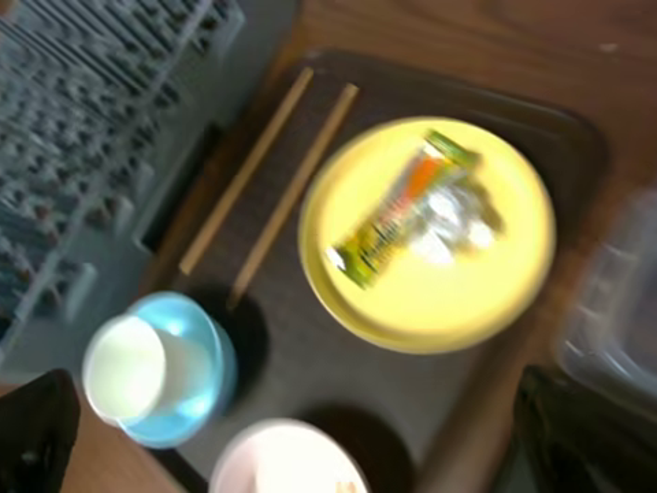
### If the light blue bowl at x=171, y=312 gets towed away from the middle of the image, which side goes last, right or left?
(A) right (B) left
(A) right

### Which vertical line of a 3x3 composition grid lies farther from the light blue bowl at x=171, y=312: left or right?
(A) right (B) left
(A) right

